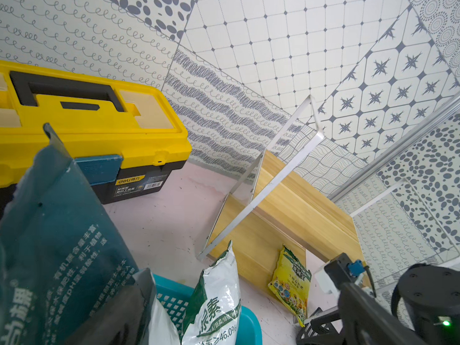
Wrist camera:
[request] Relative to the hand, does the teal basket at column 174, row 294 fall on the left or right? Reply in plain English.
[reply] The side of the gripper that the teal basket at column 174, row 294 is on is the left.
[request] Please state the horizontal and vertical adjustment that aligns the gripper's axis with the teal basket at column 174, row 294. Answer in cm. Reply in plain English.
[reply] The in-plane displacement from the gripper axis to the teal basket at column 174, row 294 amounts to 9.6 cm left and 19.0 cm down.
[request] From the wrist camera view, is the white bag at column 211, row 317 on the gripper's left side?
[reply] yep
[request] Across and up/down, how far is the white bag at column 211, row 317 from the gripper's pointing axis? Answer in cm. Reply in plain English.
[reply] The sideways and vertical offset from the gripper's axis to the white bag at column 211, row 317 is 3.6 cm left and 17.8 cm down.
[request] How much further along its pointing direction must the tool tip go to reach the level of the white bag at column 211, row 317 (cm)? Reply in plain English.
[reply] The white bag at column 211, row 317 lies ahead of the gripper tips, along the gripper axis, by 10.0 cm.
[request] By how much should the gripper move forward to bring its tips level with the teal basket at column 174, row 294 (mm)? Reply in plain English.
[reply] Moving straight along its axis, the tool tip reaches the level of the teal basket at column 174, row 294 after 138 mm.
